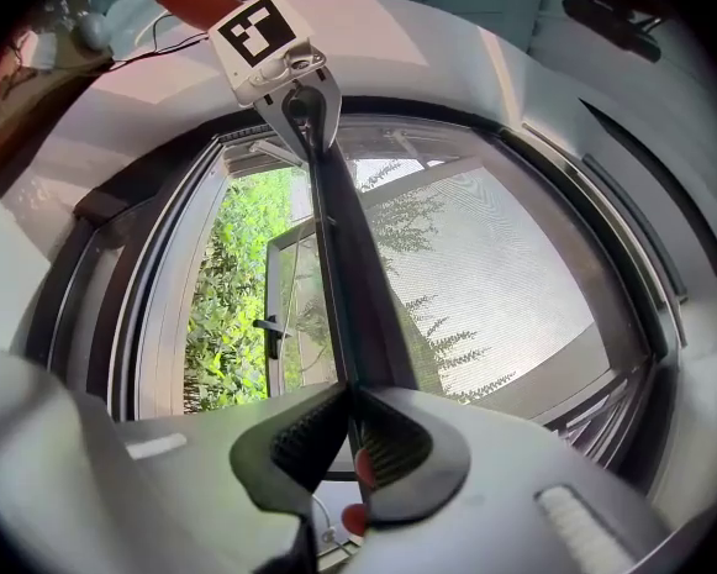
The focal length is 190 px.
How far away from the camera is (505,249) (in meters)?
0.371

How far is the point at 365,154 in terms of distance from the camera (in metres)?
0.446

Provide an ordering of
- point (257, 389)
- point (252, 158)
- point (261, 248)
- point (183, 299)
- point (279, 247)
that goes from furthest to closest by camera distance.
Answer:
1. point (261, 248)
2. point (279, 247)
3. point (257, 389)
4. point (252, 158)
5. point (183, 299)

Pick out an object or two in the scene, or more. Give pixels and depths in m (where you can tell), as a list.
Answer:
- mesh [489, 272]
- bar [352, 284]: 0.129 m

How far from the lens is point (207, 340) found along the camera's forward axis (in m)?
0.370

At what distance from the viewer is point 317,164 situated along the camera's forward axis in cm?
19.0

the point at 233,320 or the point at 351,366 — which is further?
the point at 233,320

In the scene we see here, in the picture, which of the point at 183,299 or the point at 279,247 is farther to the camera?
the point at 279,247

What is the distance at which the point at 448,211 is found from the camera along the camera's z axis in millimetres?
448

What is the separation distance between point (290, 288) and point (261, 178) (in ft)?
2.184

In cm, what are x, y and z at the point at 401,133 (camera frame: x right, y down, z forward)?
(10.8, -37.7, 38.4)

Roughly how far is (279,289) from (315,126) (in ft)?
1.505

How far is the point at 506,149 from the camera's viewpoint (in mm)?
378

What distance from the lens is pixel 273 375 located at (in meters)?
0.410

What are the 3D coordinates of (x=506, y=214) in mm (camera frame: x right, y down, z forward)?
(381, -189, 396)

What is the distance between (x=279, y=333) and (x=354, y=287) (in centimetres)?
40.9

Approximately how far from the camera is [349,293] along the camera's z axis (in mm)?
127

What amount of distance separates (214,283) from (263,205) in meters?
0.564
